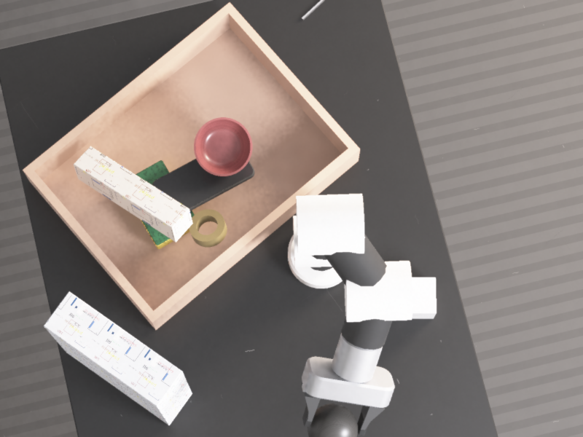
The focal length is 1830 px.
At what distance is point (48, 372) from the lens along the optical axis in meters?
3.662

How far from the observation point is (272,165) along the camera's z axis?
109.66 inches

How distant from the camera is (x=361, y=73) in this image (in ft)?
9.248

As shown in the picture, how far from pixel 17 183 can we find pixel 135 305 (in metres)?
1.075

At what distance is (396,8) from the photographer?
3.821 metres

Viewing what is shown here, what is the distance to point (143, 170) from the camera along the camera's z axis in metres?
2.745

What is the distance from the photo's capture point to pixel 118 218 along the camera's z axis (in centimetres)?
276.8

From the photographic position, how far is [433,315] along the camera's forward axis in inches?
106.78

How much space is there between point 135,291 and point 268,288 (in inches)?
8.17

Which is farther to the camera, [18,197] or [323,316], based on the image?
[18,197]

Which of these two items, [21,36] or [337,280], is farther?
[21,36]

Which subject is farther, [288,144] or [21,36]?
[21,36]

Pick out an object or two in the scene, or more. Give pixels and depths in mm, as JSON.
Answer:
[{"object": "box", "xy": [119, 358], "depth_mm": 2456}]

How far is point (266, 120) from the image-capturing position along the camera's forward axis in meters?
2.800

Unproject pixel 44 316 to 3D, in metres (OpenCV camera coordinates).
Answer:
(-0.496, 0.197, 3.685)

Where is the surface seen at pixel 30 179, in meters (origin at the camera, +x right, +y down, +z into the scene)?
(-0.388, -0.058, 2.720)

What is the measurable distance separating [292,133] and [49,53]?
1.299ft

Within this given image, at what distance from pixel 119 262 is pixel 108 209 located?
83 millimetres
